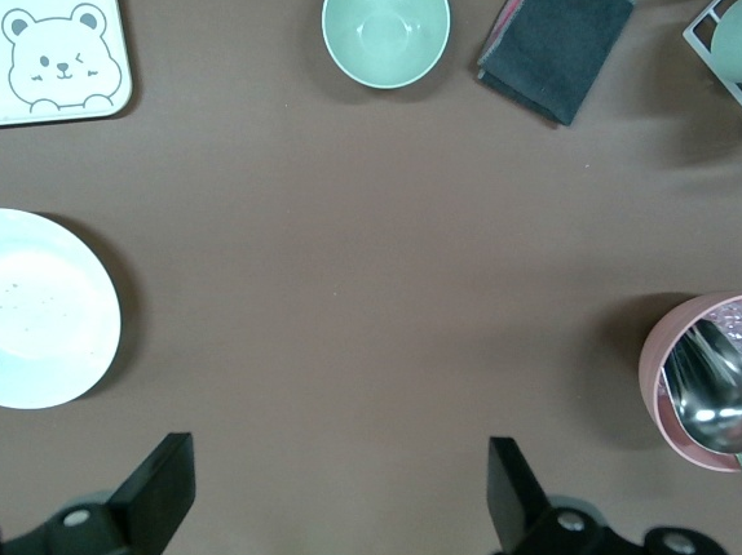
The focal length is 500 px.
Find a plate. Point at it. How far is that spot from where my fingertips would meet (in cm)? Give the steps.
Where the fingertips would meet: at (345, 448), depth ≈ 16.4 cm
Plate: at (40, 303), depth ≈ 56.0 cm
Ahead = object depth - fingertip depth = 56.0 - 16.4 = 39.6 cm
Right of the fingertips ≈ -37.1 cm
Down from the fingertips ≈ -1.8 cm
Total distance = √(ahead² + right² + down²) = √(39.6² + (-37.1)² + (-1.8)²) = 54.3 cm
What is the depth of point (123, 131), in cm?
52.9
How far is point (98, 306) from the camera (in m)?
0.552
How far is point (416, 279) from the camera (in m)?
0.571
